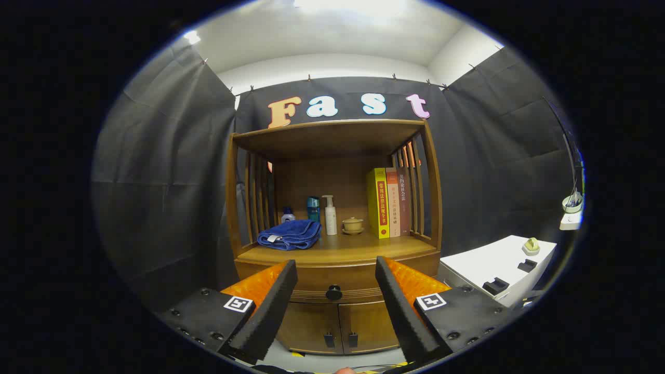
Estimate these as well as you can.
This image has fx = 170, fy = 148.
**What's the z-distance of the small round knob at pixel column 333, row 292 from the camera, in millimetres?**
Looks like 337mm.

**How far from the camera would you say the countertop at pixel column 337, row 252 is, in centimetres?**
Its depth is about 47.3cm.

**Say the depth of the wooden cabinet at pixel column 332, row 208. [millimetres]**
717mm from the camera.

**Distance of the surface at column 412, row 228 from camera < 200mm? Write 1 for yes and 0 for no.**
0

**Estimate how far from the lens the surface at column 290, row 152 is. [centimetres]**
Looks like 64.9cm.

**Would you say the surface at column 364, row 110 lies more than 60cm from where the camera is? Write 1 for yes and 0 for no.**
1

